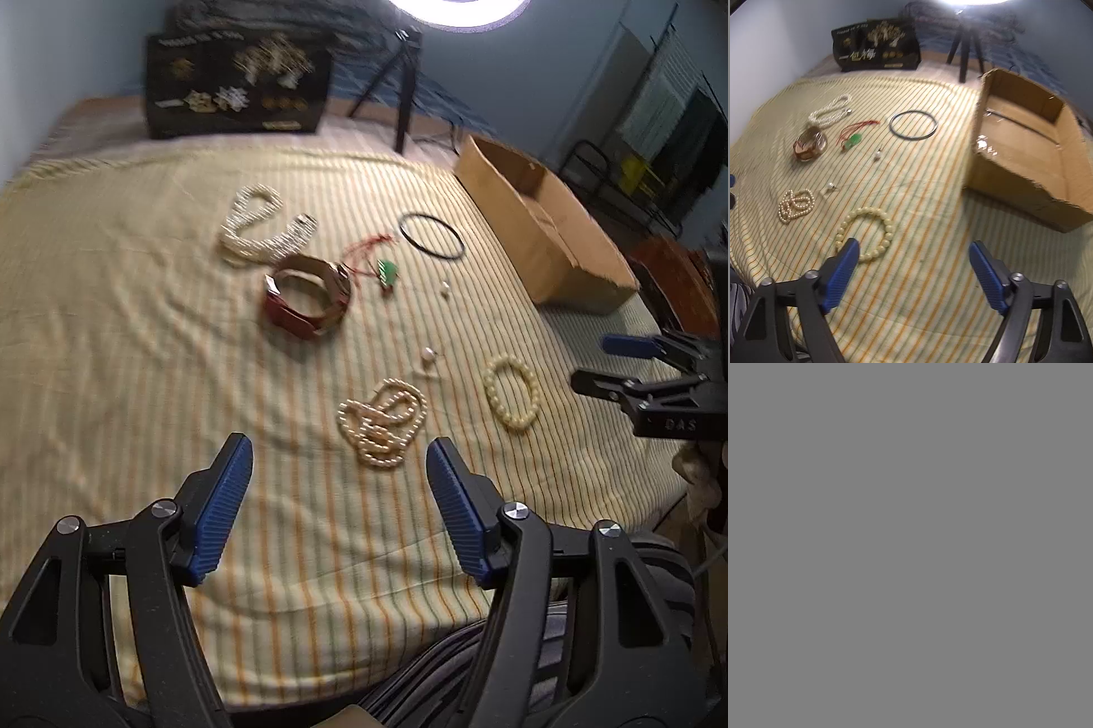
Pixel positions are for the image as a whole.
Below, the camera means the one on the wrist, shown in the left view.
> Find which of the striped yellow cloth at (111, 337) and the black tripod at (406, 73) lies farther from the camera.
black tripod
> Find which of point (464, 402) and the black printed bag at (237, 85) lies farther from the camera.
black printed bag at (237, 85)
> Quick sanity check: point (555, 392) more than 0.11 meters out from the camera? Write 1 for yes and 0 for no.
1
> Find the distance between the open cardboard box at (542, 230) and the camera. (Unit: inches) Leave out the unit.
11.1
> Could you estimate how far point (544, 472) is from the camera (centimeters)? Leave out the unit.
22.7
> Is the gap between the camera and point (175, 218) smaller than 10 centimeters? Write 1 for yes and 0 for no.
0
